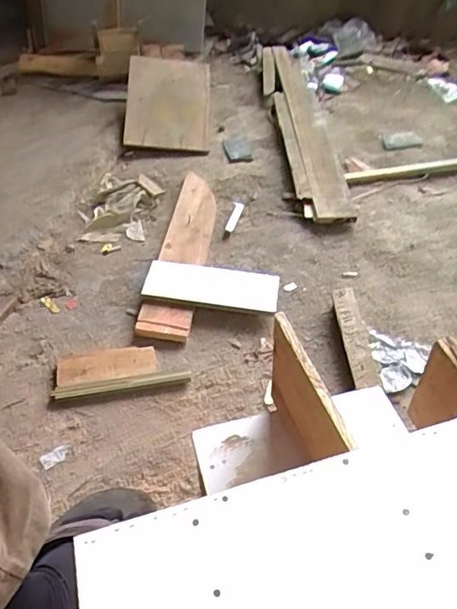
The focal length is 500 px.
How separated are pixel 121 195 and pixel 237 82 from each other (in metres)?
0.838

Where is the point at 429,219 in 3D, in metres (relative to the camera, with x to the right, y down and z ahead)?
(0.495, -0.208, 1.248)

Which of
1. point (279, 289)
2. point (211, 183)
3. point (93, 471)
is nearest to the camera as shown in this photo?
point (93, 471)

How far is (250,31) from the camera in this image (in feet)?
6.963

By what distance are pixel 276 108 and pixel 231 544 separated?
5.025 ft

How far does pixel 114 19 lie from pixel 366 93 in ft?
2.857

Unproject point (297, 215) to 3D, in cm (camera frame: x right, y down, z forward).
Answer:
(17.0, -21.8, 124.6)

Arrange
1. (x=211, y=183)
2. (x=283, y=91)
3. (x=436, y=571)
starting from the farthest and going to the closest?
1. (x=283, y=91)
2. (x=211, y=183)
3. (x=436, y=571)

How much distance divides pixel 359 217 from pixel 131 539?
1048mm

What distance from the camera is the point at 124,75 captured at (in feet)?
5.564

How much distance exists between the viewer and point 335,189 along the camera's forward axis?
1274 millimetres

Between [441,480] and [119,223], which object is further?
[119,223]

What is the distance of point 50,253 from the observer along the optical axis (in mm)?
1118

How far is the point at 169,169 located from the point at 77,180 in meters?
0.242

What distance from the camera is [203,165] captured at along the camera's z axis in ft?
4.543

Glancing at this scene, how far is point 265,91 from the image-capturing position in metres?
1.714

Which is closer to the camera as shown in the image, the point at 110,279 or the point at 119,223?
the point at 110,279

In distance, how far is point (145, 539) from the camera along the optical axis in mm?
319

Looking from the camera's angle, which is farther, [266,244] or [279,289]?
[266,244]

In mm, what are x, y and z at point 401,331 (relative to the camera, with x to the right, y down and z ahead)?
(341, 53, 992)

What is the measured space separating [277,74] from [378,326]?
1.144m

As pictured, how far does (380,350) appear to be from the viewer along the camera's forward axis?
93.1 cm

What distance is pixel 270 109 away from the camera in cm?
164.1
